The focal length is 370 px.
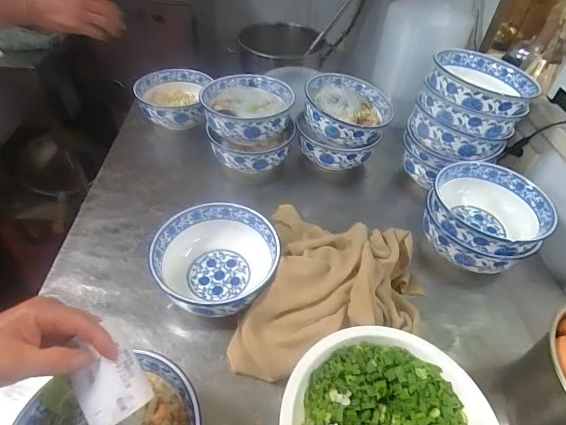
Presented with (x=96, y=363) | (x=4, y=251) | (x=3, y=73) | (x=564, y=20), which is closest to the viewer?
(x=96, y=363)

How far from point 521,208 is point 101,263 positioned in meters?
0.666

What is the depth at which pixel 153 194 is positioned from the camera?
2.256 feet

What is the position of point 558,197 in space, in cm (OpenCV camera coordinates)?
(46.9, -2.6, 63.0)

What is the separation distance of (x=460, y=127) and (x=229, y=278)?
1.417 feet

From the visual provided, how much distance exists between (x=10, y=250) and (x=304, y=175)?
117.5cm

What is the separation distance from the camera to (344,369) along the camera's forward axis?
42.3cm

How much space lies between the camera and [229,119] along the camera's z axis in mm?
629

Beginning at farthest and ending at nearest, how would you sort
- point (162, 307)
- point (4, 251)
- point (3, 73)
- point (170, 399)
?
point (4, 251) > point (3, 73) > point (162, 307) > point (170, 399)

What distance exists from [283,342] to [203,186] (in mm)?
359

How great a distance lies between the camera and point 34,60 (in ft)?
3.747

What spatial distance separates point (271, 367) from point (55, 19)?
751mm

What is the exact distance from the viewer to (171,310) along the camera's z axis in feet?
1.697

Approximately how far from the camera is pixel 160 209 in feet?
2.163

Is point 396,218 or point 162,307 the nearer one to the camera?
point 162,307

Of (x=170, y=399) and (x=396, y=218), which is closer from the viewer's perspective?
(x=170, y=399)

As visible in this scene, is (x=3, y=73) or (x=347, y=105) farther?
(x=3, y=73)

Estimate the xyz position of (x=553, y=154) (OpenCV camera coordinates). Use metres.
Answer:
(0.460, -0.098, 0.630)

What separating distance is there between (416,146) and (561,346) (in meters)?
0.380

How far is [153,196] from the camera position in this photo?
685 mm

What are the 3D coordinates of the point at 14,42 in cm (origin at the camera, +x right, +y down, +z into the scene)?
(-79.1, -50.0, 109.2)

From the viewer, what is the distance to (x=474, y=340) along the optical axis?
501 mm

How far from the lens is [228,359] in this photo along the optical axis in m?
0.472
